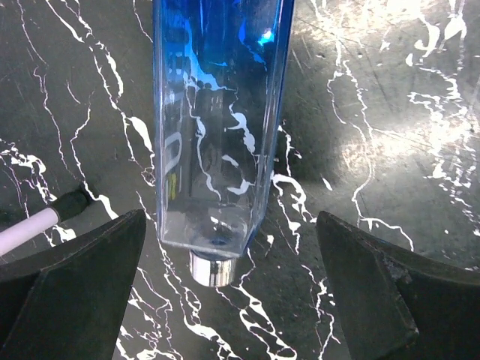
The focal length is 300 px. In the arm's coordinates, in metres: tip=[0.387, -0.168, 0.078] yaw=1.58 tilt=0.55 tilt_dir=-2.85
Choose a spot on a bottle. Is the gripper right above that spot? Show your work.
Bottle: pixel (220, 50)
Where the gripper would land: (246, 178)
Offset right in the image ≈ -0.017 m
Offset up in the image ≈ 0.083 m
Image right, in the arm's axes = (cos(yaw), sin(yaw)) = (cos(1.58), sin(1.58)) = (-0.009, 1.000)
Image up, in the arm's axes = (-sin(yaw), cos(yaw)) = (-1.000, -0.009)
Move = offset right * image right + offset up * image up = -0.017 * (-0.009, 1.000) + 0.083 * (-1.000, -0.009) = (-0.083, -0.018) m
New position = tip + move = (0.387, -0.168) + (-0.083, -0.018) = (0.304, -0.186) m
Length of the move = sqrt((-0.083)^2 + (-0.018)^2) = 0.085 m
Lined up (within 0.02 m)? 0.085 >= 0.02, so no
